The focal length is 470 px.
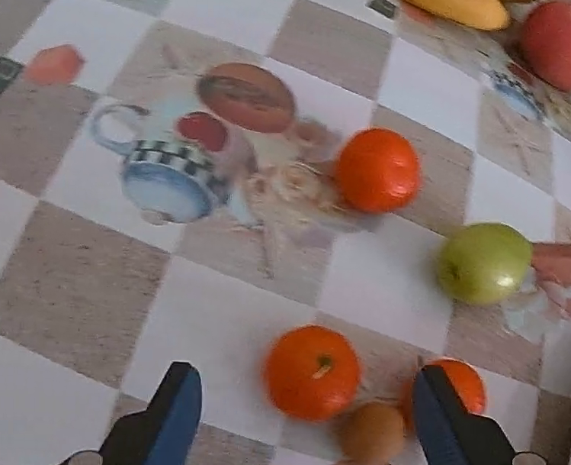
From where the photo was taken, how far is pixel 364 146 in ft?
0.676

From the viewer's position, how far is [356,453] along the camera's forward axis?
0.169 meters

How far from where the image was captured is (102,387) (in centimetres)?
16.8

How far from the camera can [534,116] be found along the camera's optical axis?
295 mm

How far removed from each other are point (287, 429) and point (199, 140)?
0.452ft

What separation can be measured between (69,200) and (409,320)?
16.6cm

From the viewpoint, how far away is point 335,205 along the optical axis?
226 millimetres

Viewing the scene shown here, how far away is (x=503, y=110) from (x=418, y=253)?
13.6cm

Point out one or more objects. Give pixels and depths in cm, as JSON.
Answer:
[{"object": "small tan round fruit", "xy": [372, 431], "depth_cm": 16.9}, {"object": "green apple", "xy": [485, 263], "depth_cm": 19.7}, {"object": "glossy checkered tablecloth", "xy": [50, 262], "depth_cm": 18.1}]

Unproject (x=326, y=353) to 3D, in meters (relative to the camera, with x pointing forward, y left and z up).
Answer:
(0.168, -0.015, -0.045)

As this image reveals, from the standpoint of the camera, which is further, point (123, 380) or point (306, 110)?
point (306, 110)

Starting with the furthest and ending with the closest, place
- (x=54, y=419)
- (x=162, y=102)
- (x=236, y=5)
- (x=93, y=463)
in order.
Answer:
(x=236, y=5), (x=162, y=102), (x=54, y=419), (x=93, y=463)

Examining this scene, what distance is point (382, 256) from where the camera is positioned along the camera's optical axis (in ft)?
0.729

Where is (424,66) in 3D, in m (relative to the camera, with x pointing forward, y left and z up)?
(0.278, -0.088, 0.106)

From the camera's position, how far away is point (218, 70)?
23.8cm

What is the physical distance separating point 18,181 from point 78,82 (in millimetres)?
61

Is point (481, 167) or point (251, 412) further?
point (481, 167)

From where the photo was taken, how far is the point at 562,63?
28.9cm
